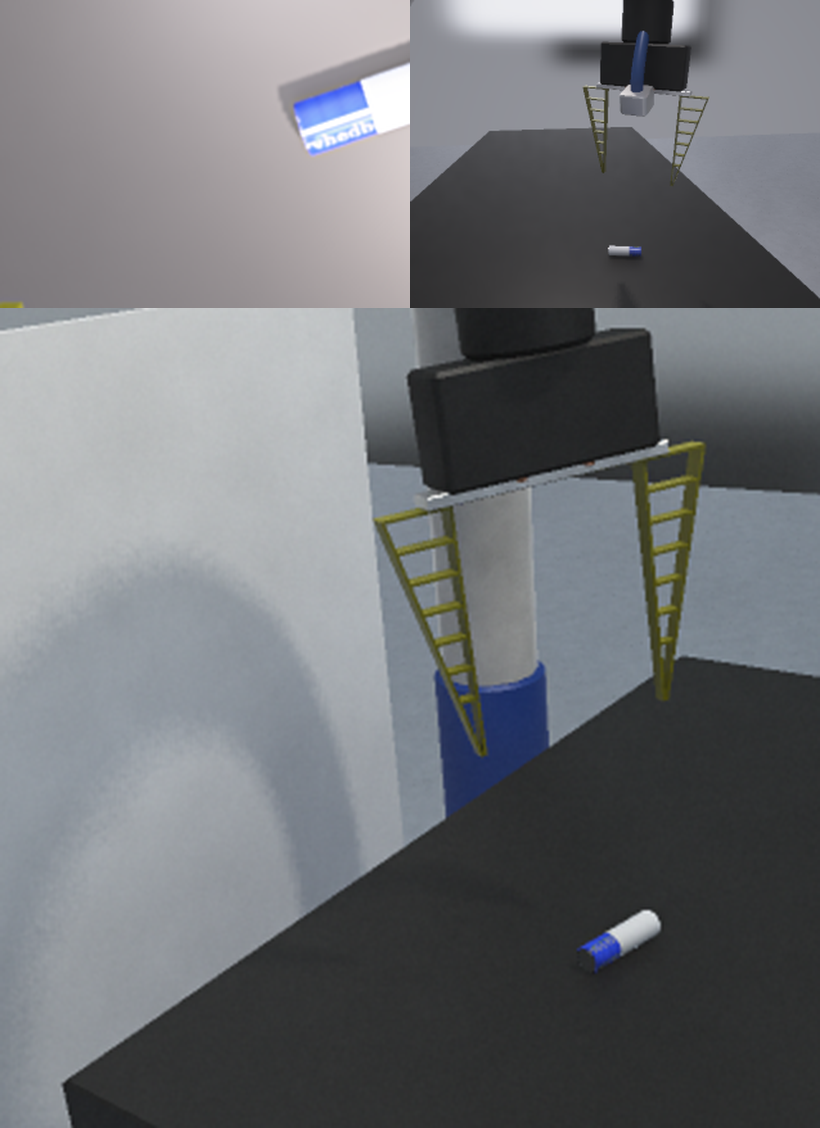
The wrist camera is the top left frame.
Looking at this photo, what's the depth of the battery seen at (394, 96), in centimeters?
22.7 cm, roughly.
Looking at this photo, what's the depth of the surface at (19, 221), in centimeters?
25.8 cm, roughly.
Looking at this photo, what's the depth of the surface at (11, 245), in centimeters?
26.0 cm, roughly.
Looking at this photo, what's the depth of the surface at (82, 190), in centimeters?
25.4 cm, roughly.
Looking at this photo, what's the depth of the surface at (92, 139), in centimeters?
24.9 cm, roughly.
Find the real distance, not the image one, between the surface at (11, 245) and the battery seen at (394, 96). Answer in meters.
Roughly 0.114 m in a straight line.
